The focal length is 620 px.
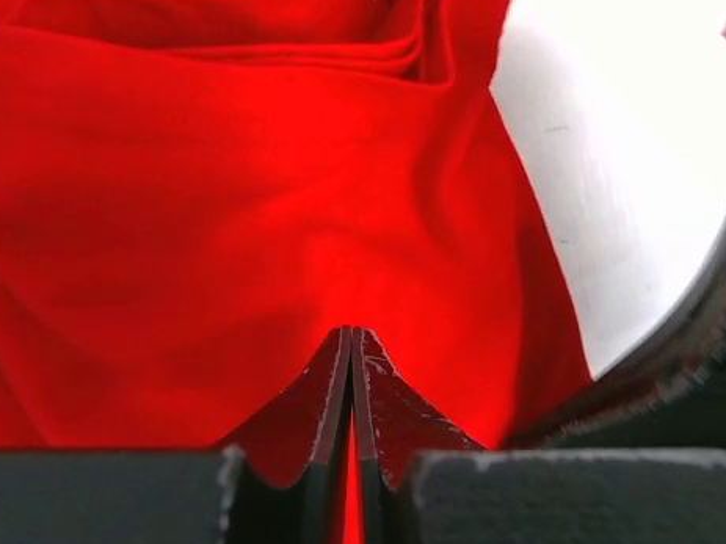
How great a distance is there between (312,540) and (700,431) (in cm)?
14.5

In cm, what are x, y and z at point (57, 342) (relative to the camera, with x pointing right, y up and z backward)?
(-7.9, -1.8, -15.3)

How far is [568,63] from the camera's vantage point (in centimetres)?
22.8

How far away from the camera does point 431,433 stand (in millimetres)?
83

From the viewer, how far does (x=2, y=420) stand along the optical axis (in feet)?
0.501

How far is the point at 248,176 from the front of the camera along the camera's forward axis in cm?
15.9

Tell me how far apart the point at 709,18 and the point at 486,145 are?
141 millimetres

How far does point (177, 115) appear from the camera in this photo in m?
0.146

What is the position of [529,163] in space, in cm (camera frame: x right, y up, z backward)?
(6.0, 3.9, -22.2)

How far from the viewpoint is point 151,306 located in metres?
0.159

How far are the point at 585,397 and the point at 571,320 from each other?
1.20 inches

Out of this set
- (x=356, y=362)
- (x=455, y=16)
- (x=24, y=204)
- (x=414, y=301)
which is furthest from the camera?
(x=414, y=301)

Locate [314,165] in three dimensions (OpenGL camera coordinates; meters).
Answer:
(-0.014, 0.029, -0.167)

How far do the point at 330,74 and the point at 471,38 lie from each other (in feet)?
0.157

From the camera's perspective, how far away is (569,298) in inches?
8.44

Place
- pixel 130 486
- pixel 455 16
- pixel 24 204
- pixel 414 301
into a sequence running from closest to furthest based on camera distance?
pixel 130 486 < pixel 24 204 < pixel 455 16 < pixel 414 301

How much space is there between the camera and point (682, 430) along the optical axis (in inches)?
6.34

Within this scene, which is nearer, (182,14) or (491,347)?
(182,14)

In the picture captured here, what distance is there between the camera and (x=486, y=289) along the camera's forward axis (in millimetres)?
207

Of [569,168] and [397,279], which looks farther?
[569,168]

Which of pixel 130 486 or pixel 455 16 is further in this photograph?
pixel 455 16

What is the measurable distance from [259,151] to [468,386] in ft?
0.347

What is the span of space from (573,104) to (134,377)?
0.594 feet
